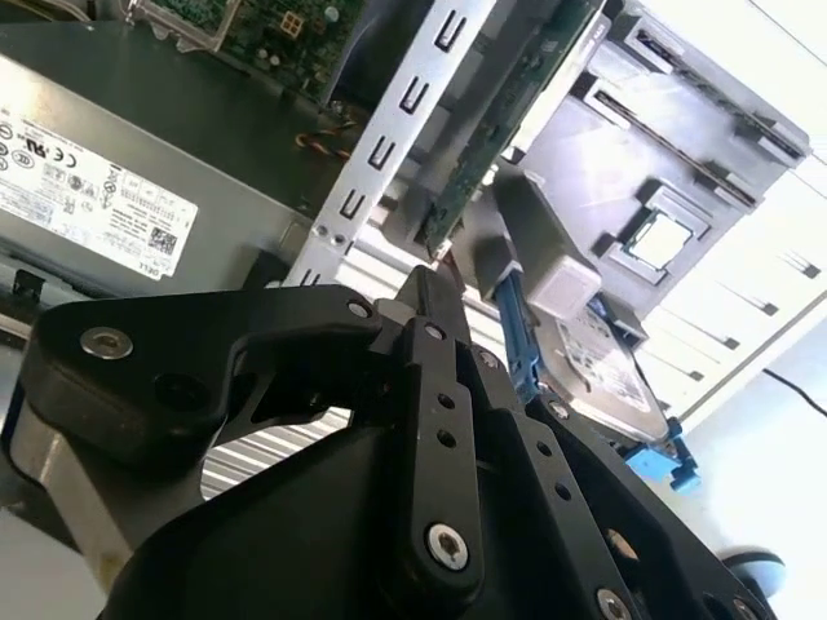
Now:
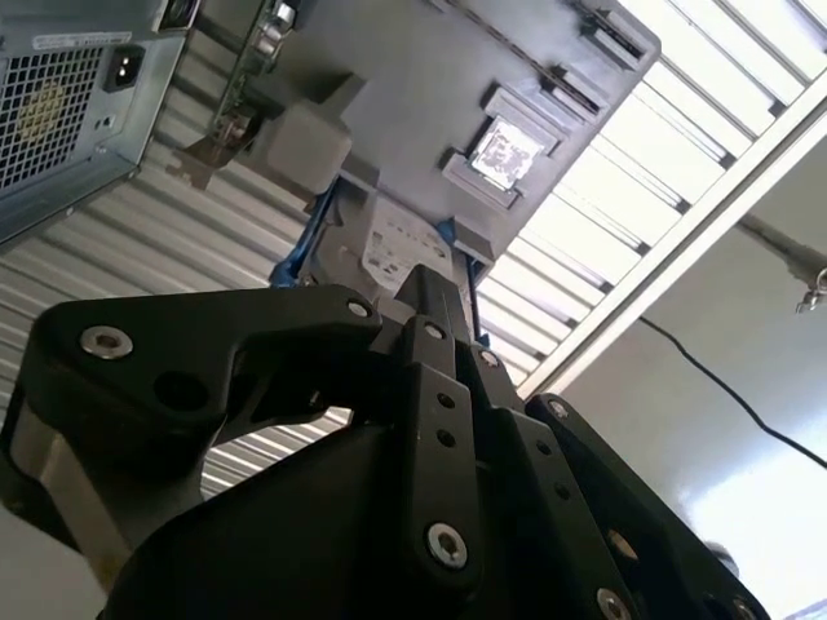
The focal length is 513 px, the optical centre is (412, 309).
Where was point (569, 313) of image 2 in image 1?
[697, 368]
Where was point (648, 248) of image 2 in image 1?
[775, 309]
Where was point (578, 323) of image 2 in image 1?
[703, 376]
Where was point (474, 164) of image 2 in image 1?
[631, 250]
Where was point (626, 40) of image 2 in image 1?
[787, 145]
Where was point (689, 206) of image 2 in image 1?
[818, 271]
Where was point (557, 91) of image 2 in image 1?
[718, 189]
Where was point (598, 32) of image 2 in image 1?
[762, 139]
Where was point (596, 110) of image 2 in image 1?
[752, 203]
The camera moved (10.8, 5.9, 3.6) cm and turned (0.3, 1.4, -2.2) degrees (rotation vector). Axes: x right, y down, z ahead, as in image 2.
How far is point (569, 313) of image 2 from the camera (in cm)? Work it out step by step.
Match in image 1: (697, 368)
Lens distortion: small
With the camera's turn undone = (697, 368) rotated by (-0.3, -1.4, 2.2) degrees = (679, 380)
Disparity in x = 679 - 569 = 110 px
Pixels from centre = 679 - 412 = 267 px
Depth = (focal length * move right - pixels from centre * move ahead) / disparity = (513 * 10.8 - 267 * 3.6) / 110 = (5540.4 - 961.2) / 110 = 4579.2 / 110 = 41.6 cm
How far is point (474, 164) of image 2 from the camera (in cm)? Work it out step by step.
Match in image 1: (631, 250)
Lens distortion: small
With the camera's turn undone = (631, 250) rotated by (-0.3, -1.4, 2.2) degrees = (618, 261)
Disparity in x = 618 - 474 = 144 px
Pixels from centre = 618 - 412 = 206 px
Depth = (focal length * move right - pixels from centre * move ahead) / disparity = (513 * 10.8 - 206 * 3.6) / 144 = (5540.4 - 741.6) / 144 = 4798.8 / 144 = 33.3 cm
